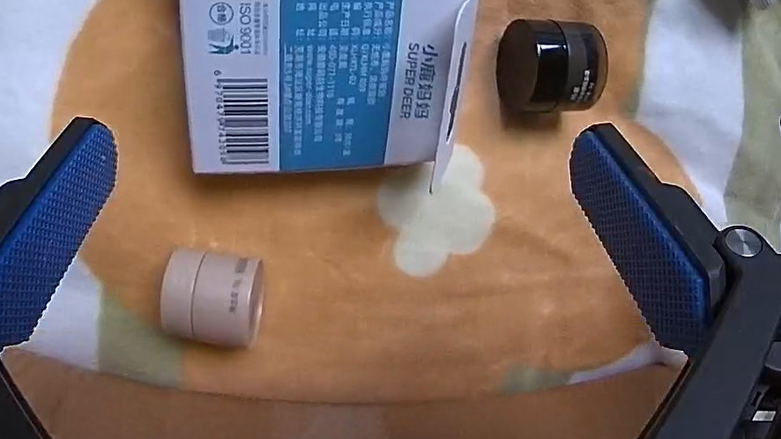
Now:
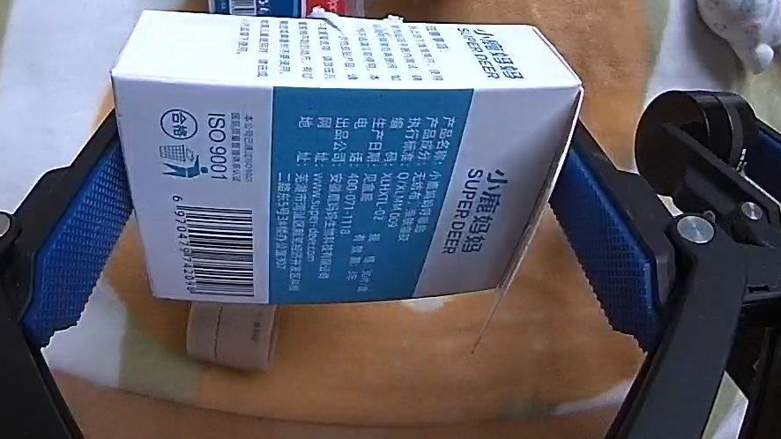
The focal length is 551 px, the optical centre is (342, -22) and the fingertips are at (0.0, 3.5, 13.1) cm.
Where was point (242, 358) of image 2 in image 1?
[223, 334]
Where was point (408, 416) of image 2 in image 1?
[409, 392]
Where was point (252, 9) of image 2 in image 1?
out of view
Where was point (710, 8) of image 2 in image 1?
out of view
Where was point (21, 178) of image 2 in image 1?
out of view
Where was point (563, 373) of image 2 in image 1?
[575, 339]
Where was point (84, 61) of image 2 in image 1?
[47, 16]
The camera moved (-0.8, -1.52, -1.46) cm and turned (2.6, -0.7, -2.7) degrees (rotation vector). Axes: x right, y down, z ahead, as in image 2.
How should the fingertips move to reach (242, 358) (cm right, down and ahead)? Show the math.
In image 1: (223, 334)
Lens distortion: too large to triangulate
Estimated depth ≈ 17.2 cm
Right of the camera ≈ -3.9 cm
Down from the camera ≈ 14.7 cm
From the fingertips = (right, down, depth) − fingertips = (-3.9, 14.7, 17.2) − (0.0, 3.5, 13.1) = (-3.9, 11.2, 4.1) cm
Would the fingertips close on that exact spot? no
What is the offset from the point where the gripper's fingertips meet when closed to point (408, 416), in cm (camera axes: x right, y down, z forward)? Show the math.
In image 1: (409, 392)
Lens distortion: too large to triangulate
Estimated depth ≈ 19.1 cm
Right of the camera ≈ 3.0 cm
Down from the camera ≈ 20.1 cm
From the fingertips = (right, down, depth) − fingertips = (3.0, 20.1, 19.1) − (0.0, 3.5, 13.1) = (3.0, 16.6, 6.0) cm
Would the fingertips close on that exact spot? no
